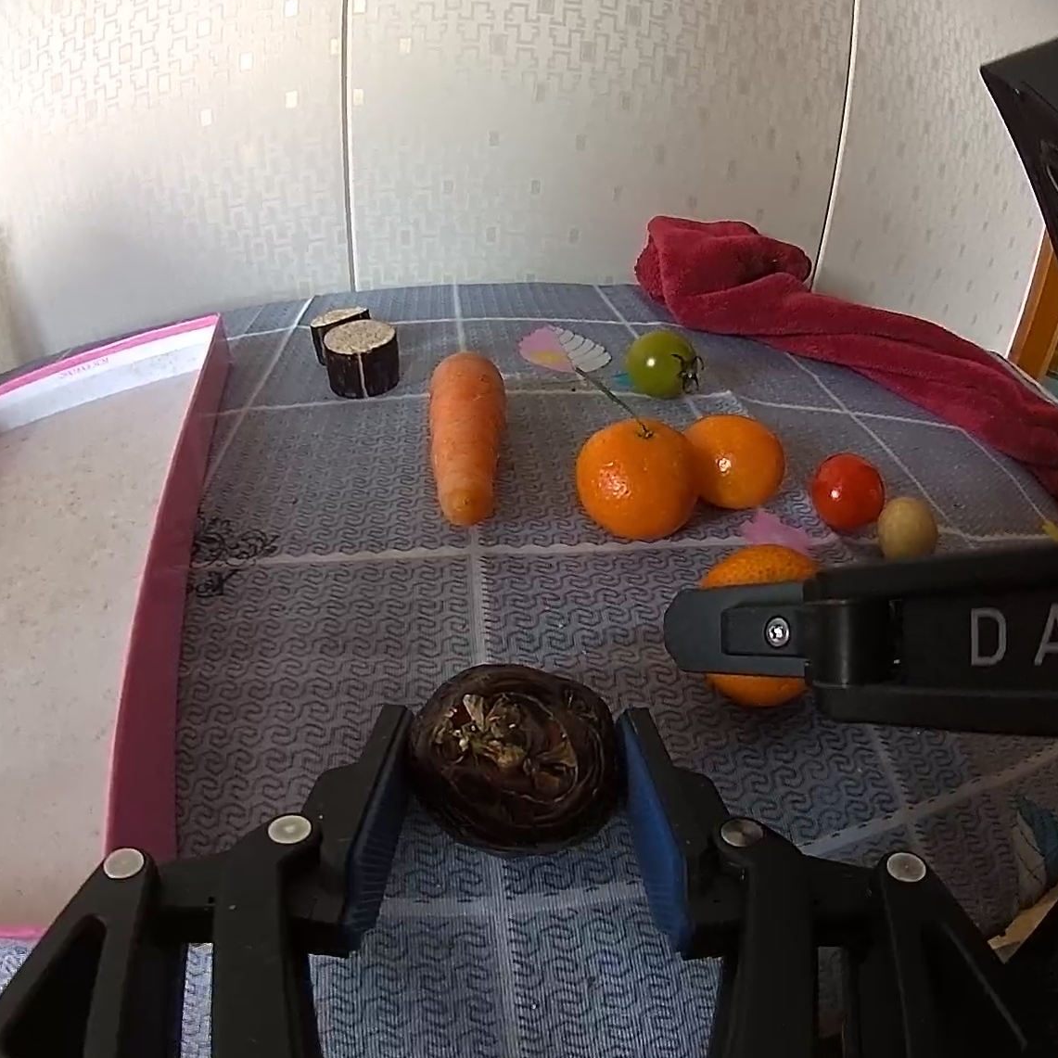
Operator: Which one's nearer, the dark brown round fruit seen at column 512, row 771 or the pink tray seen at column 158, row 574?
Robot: The dark brown round fruit.
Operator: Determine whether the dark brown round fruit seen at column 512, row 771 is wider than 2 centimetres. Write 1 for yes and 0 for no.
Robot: 1
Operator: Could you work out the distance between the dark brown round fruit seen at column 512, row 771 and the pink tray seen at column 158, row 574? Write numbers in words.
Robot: Eleven centimetres.
